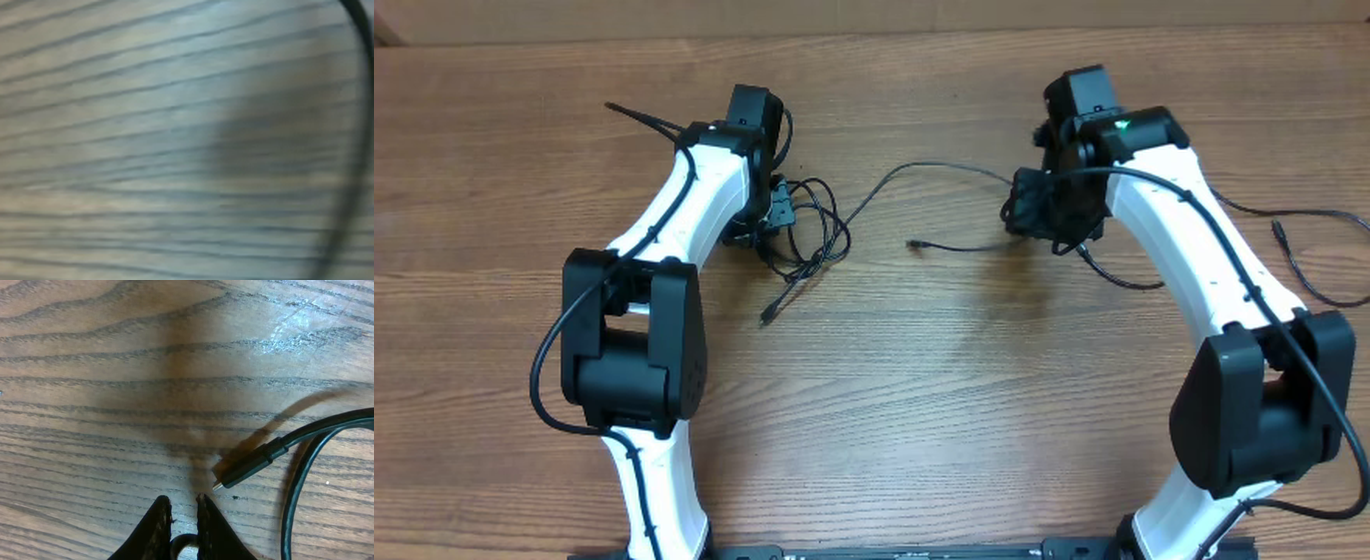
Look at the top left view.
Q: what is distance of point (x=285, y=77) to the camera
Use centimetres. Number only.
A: 18.4
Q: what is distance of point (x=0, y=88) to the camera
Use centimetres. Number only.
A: 20.3
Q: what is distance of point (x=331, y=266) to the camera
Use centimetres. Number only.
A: 19.5
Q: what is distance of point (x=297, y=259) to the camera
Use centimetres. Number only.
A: 19.7
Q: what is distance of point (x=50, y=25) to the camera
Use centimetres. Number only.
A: 19.5
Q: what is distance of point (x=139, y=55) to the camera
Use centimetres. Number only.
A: 19.1
